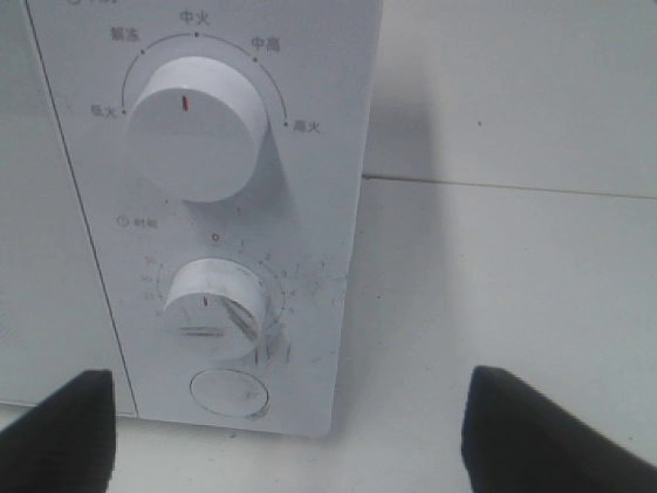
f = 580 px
The physical width of the round dial seen at [198, 117] comes out to 0.034 m.
In camera coordinates, the round dial seen at [198, 117] has a depth of 0.153 m.
The estimated depth of the round button seen at [232, 392] from the camera is 0.261 m.
